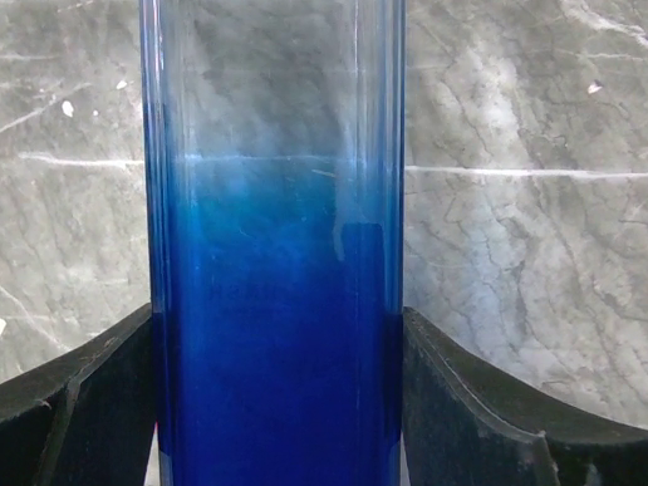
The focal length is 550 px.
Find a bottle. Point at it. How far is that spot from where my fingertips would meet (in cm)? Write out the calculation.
Where the fingertips would meet: at (280, 319), depth ≈ 14.9 cm
Bottle: at (270, 27), depth ≈ 12.0 cm
Forward = object depth - fingertip depth = 12.0 - 14.9 = -2.9 cm
Right of the fingertips ≈ -0.1 cm
Down from the fingertips ≈ -6.8 cm
Straight-line distance = sqrt(forward^2 + right^2 + down^2) = sqrt((-2.9)^2 + (-0.1)^2 + (-6.8)^2) = 7.4 cm
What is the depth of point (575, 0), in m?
0.21
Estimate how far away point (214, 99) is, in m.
0.12
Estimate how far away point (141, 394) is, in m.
0.12
